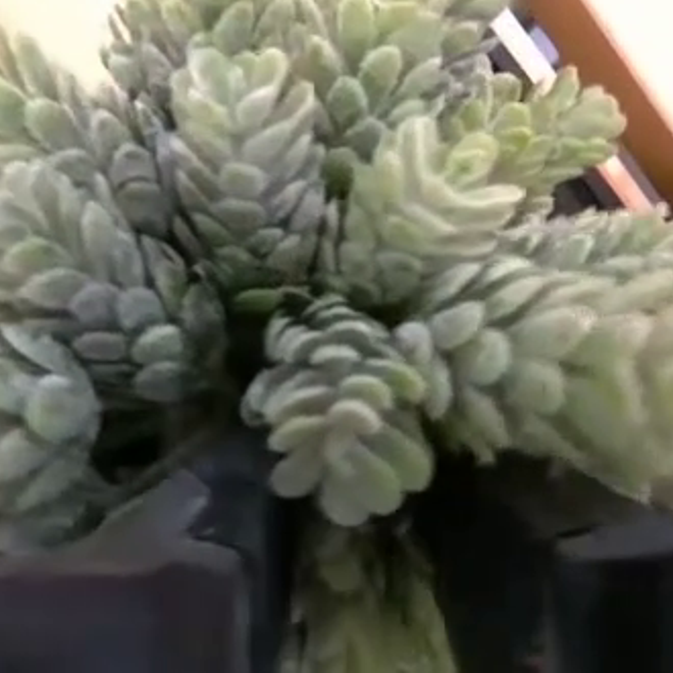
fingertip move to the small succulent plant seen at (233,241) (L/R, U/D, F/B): 1.7 centimeters left / 3.4 centimeters up / 1.7 centimeters back
